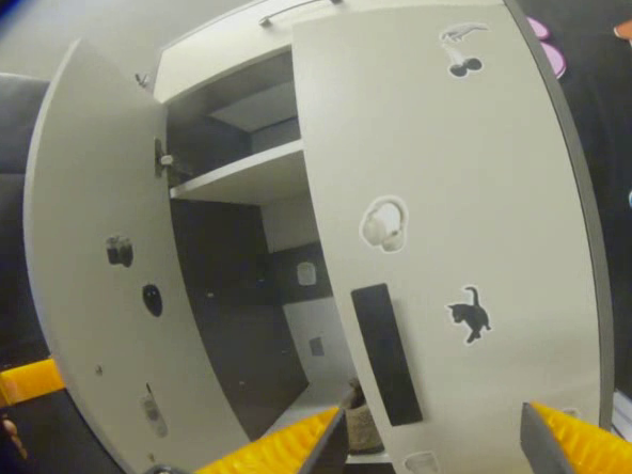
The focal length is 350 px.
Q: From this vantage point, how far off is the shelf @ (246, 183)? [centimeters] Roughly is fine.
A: 53
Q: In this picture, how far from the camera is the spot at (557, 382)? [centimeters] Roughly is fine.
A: 27
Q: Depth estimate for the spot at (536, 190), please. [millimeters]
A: 282
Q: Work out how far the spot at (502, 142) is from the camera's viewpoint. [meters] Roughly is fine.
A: 0.29
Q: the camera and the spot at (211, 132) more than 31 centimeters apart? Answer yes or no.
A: yes
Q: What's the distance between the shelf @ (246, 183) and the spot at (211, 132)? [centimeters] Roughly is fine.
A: 17
